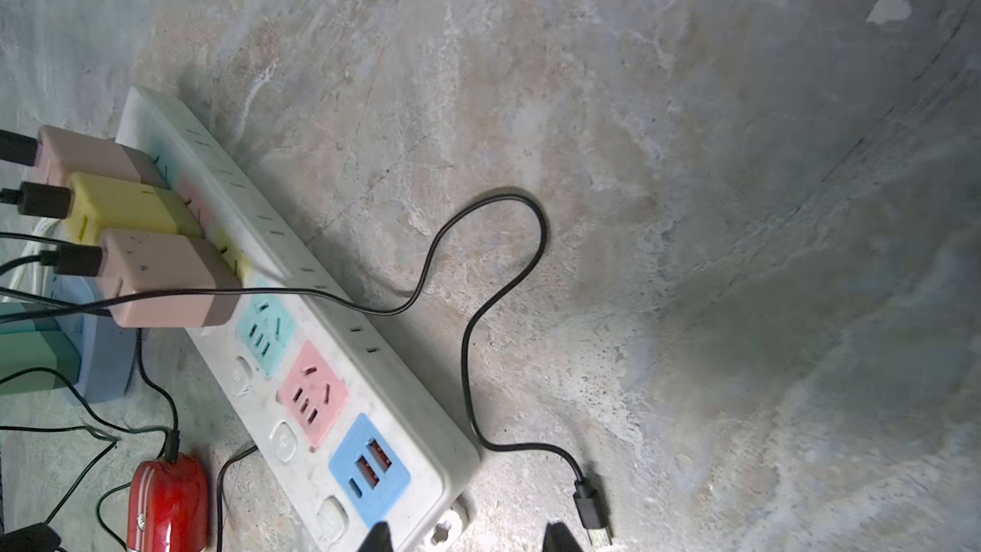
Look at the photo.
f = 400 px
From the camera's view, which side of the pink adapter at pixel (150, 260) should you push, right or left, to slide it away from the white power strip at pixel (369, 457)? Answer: Right.
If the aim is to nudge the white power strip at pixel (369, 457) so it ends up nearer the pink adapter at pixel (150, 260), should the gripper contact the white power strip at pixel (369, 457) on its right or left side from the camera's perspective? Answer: Right.
